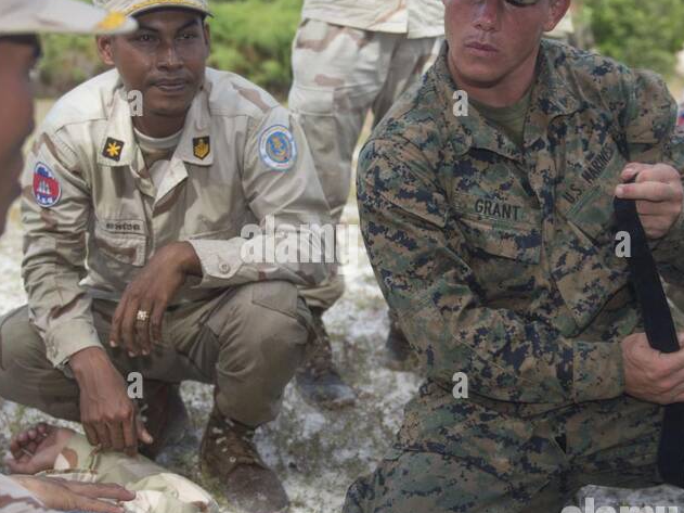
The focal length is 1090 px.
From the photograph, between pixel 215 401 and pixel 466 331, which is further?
pixel 215 401

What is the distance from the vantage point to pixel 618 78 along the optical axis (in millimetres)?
2943

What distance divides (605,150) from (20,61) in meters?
1.84

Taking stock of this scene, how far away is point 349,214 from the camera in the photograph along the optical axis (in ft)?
21.2

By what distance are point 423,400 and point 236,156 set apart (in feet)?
3.32

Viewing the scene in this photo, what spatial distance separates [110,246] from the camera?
11.3 feet

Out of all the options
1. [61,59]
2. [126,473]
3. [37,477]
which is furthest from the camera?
[61,59]

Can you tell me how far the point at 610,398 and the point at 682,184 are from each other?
1.85 feet

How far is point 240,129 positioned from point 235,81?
0.23 metres

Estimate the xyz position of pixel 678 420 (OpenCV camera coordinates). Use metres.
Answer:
(0.85, 0.41, 2.78)

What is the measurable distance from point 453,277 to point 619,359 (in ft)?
1.49

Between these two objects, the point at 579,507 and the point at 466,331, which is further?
the point at 579,507

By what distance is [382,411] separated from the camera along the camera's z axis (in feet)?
12.8

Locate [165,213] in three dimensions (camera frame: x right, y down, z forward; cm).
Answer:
(-56, -14, 343)

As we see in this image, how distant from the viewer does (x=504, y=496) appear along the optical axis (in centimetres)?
273

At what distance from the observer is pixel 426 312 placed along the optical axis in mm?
2720

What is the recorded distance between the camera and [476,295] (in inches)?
114

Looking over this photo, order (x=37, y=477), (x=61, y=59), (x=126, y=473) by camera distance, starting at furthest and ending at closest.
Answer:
(x=61, y=59), (x=126, y=473), (x=37, y=477)

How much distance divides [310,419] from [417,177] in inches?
53.9

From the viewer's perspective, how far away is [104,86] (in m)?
3.40

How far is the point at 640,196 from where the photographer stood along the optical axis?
2.63 metres

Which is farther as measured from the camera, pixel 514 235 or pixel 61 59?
pixel 61 59

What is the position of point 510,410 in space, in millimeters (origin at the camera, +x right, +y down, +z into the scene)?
(435, 400, 2837)
